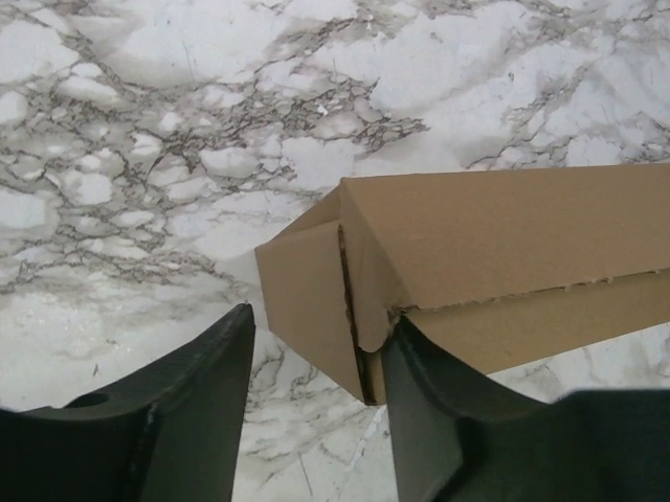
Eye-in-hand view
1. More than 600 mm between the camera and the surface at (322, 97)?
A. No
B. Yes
A. No
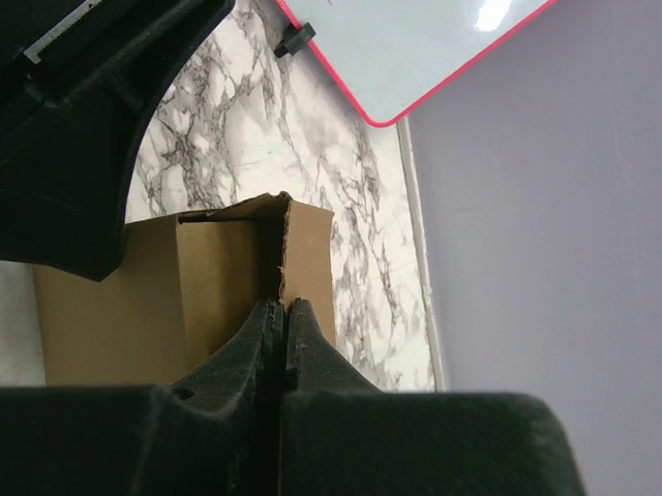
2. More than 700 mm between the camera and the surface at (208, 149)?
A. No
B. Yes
A. No
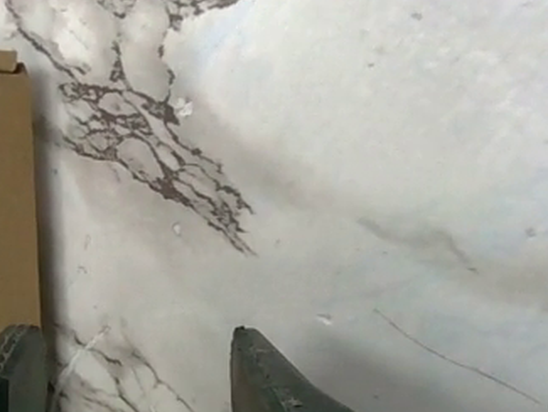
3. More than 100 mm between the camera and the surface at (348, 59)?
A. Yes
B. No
A. Yes
